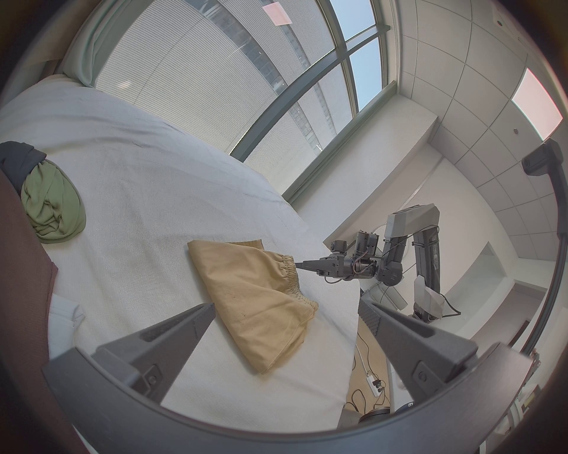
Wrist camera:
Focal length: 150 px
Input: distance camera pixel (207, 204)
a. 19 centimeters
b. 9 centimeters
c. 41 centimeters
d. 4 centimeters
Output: c.
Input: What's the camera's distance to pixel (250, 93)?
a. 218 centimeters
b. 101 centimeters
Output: b.
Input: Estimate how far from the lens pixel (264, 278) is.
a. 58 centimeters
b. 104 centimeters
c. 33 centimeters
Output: c.
